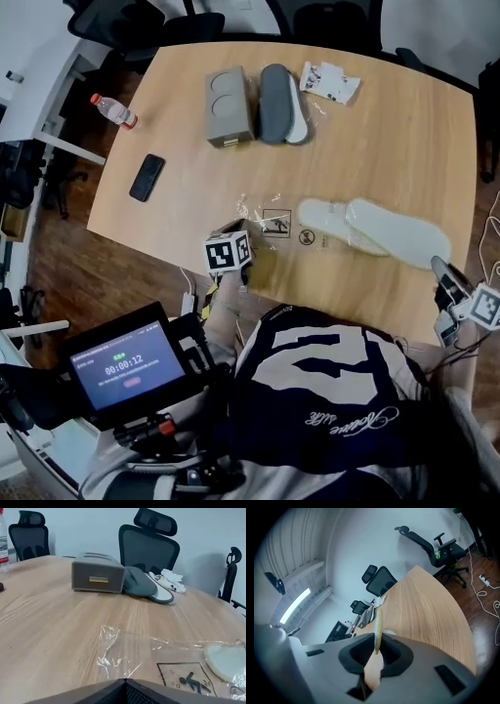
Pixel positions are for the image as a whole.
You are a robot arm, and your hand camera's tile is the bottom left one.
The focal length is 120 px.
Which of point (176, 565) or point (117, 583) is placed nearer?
point (117, 583)

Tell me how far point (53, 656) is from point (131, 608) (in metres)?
0.172

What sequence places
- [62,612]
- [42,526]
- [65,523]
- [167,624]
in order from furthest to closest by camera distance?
1. [65,523]
2. [42,526]
3. [167,624]
4. [62,612]

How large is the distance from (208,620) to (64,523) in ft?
5.716

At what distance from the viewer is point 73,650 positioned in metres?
0.126

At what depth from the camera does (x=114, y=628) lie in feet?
0.583

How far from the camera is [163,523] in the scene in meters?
0.830

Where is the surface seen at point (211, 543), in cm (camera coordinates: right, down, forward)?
(101.3, -76.1, 112.9)

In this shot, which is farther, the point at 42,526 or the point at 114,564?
the point at 42,526

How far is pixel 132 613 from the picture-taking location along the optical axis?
23.0 cm

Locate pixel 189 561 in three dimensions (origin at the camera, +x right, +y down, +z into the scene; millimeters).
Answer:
(772, -534, 1263)

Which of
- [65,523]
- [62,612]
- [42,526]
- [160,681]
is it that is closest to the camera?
[160,681]

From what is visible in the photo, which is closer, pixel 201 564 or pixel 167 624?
pixel 167 624

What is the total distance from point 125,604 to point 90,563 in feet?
0.376

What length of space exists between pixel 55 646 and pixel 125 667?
87mm

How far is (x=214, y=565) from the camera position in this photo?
47.84 inches

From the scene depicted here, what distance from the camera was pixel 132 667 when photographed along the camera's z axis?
122mm

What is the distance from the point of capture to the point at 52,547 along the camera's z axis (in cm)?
138.9

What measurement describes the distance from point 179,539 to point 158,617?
4.424 feet

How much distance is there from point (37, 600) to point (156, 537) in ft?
3.114

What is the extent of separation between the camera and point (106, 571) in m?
0.260

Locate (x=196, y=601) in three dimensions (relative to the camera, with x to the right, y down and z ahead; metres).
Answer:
(0.289, -0.026, 0.423)

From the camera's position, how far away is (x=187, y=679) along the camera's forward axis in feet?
0.406
